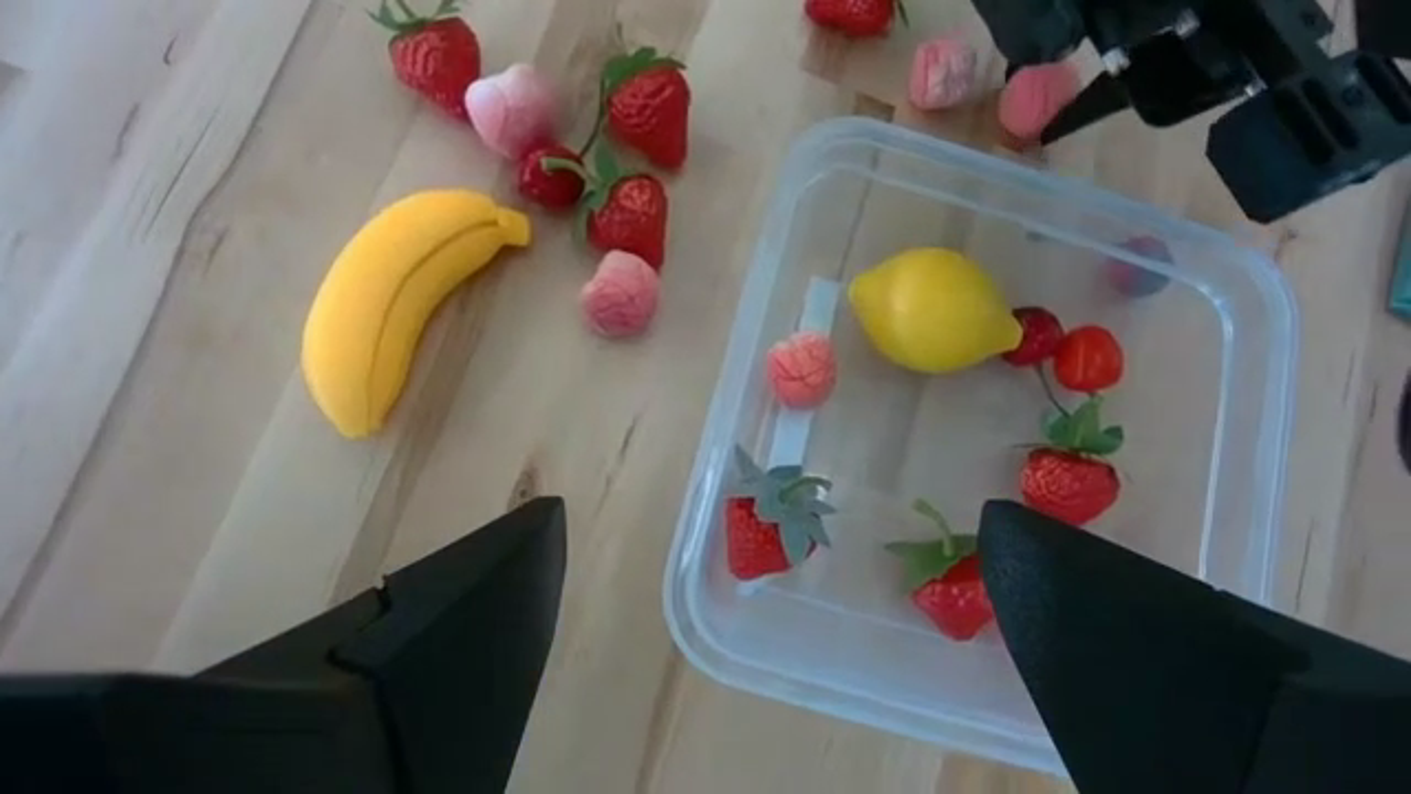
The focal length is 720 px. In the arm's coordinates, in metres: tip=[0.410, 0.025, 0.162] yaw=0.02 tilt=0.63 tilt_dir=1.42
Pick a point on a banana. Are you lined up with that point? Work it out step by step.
Banana: at (393, 307)
Going straight down, the gripper lands at: (691, 569)
Gap right in the picture ≈ -0.100 m
Gap up in the picture ≈ 0.082 m
Picture right, in the arm's axes = (cos(yaw), sin(yaw)) = (cos(0.02), sin(0.02)) = (1.000, 0.020)
Picture up, in the arm's axes = (-sin(yaw), cos(yaw)) = (-0.020, 1.000)
Move = gap right × picture right + gap up × picture up = -0.100 × (1.000, 0.020) + 0.082 × (-0.020, 1.000) = (-0.102, 0.080) m
New position = tip + move = (0.410, 0.025) + (-0.102, 0.080) = (0.308, 0.105) m
Distance to move = √((-0.102)² + 0.080²) = 0.130 m
Lined up (within 0.02 m)? 0.130 ≥ 0.02, so no
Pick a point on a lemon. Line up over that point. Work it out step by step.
Lemon: at (935, 309)
Going straight down, the gripper lands at: (691, 569)
Gap right in the picture ≈ 0.078 m
Gap up in the picture ≈ 0.082 m
Picture right, in the arm's axes = (cos(yaw), sin(yaw)) = (cos(0.02), sin(0.02)) = (1.000, 0.020)
Picture up, in the arm's axes = (-sin(yaw), cos(yaw)) = (-0.020, 1.000)
Move = gap right × picture right + gap up × picture up = 0.078 × (1.000, 0.020) + 0.082 × (-0.020, 1.000) = (0.076, 0.084) m
New position = tip + move = (0.410, 0.025) + (0.076, 0.084) = (0.486, 0.109) m
Distance to move = √(0.076² + 0.084²) = 0.113 m
Lined up before the move (within 0.02 m)? 0.113 ≥ 0.02, so no
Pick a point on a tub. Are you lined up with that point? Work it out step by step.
Tub: at (1237, 477)
Going straight down, the gripper lands at: (691, 569)
Gap right in the picture ≈ 0.219 m
Gap up in the picture ≈ 0.035 m
Picture right, in the arm's axes = (cos(yaw), sin(yaw)) = (cos(0.02), sin(0.02)) = (1.000, 0.020)
Picture up, in the arm's axes = (-sin(yaw), cos(yaw)) = (-0.020, 1.000)
Move = gap right × picture right + gap up × picture up = 0.219 × (1.000, 0.020) + 0.035 × (-0.020, 1.000) = (0.218, 0.039) m
New position = tip + move = (0.410, 0.025) + (0.218, 0.039) = (0.628, 0.064) m
Distance to move = √(0.218² + 0.039²) = 0.221 m
Lined up (within 0.02 m)? 0.221 ≥ 0.02, so no
